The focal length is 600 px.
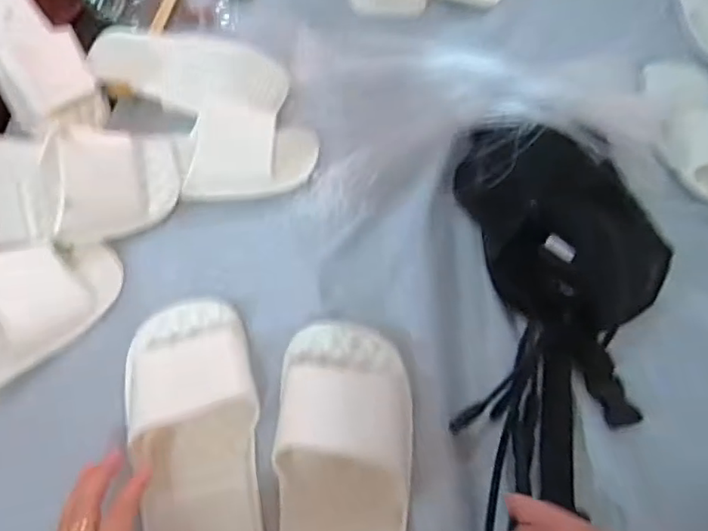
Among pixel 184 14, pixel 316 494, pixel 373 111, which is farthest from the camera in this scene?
pixel 184 14

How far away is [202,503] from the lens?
0.436 metres

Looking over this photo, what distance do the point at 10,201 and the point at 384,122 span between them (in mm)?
383

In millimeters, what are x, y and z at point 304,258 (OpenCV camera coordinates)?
(-49, -7, 559)

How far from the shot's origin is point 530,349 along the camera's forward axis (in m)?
0.517

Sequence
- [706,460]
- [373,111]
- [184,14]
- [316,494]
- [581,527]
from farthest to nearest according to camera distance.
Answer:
[184,14] → [373,111] → [706,460] → [316,494] → [581,527]

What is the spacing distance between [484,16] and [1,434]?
2.489 ft

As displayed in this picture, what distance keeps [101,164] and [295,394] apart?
11.18 inches

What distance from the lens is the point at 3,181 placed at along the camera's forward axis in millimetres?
537

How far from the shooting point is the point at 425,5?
2.701 feet

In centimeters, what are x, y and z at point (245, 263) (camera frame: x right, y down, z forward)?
(-10.6, -0.2, 56.3)

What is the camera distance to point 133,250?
0.555m

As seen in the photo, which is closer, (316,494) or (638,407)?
(316,494)

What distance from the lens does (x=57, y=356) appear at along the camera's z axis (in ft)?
1.605

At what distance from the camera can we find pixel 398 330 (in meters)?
0.524

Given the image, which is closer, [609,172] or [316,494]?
[316,494]

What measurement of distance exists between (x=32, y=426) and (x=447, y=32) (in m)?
0.669

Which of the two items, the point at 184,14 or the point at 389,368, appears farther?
the point at 184,14

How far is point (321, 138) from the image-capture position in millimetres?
637

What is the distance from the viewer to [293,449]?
445 mm

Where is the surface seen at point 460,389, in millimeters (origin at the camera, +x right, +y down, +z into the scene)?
(83, 99, 494)

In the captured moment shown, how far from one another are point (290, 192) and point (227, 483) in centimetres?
27.9

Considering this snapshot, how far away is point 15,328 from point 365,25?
0.565m
